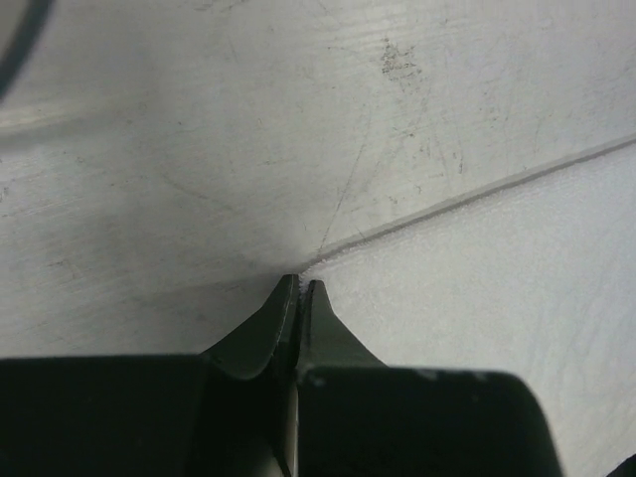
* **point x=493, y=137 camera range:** 179 mm
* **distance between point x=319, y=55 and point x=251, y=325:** 93 mm
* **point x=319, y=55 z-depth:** 132 mm
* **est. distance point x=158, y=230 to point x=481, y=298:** 170 mm
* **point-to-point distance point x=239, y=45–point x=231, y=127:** 25 mm
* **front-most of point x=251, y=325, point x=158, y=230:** point x=251, y=325
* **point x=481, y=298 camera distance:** 214 mm
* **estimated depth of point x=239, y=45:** 120 mm
